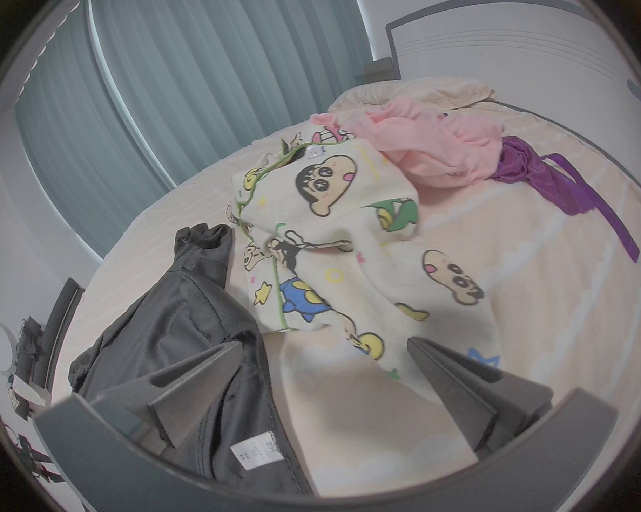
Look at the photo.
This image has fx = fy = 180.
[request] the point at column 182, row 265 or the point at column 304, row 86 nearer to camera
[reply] The point at column 182, row 265
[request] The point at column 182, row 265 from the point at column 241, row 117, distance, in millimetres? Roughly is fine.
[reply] 1305 mm
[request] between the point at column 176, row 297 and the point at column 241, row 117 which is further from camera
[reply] The point at column 241, row 117
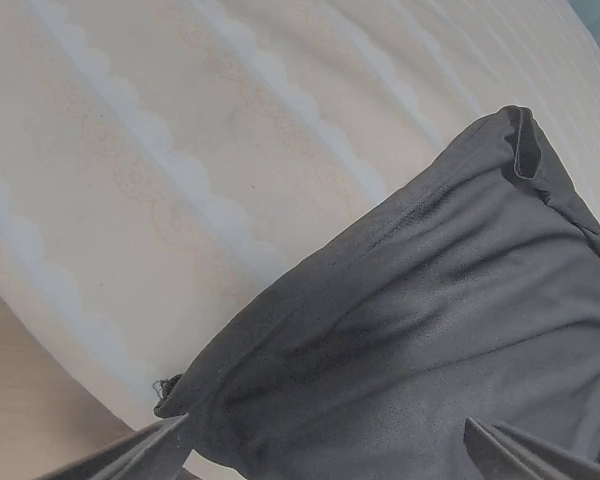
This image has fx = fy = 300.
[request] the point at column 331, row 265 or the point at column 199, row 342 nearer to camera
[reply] The point at column 199, row 342
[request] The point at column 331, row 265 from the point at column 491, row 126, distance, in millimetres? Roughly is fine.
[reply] 188 mm
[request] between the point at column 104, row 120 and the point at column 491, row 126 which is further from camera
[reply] The point at column 491, row 126
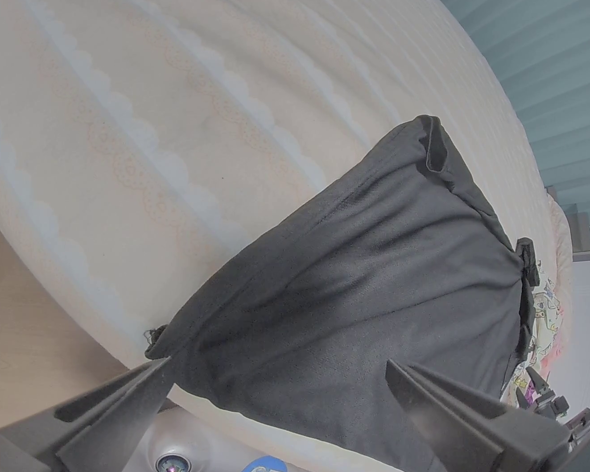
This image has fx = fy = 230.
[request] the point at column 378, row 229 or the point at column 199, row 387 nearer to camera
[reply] The point at column 199, row 387
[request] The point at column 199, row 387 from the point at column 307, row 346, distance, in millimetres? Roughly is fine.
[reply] 72 mm
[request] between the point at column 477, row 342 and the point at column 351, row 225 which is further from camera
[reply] The point at column 477, row 342
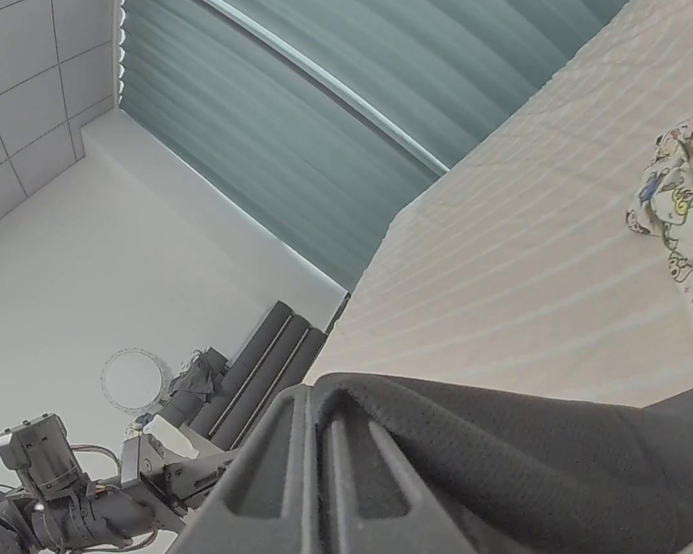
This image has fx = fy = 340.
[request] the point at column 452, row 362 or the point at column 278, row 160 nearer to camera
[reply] The point at column 452, row 362
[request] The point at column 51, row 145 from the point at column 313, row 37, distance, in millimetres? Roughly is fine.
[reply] 2509 mm
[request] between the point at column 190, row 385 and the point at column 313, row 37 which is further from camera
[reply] The point at column 190, row 385
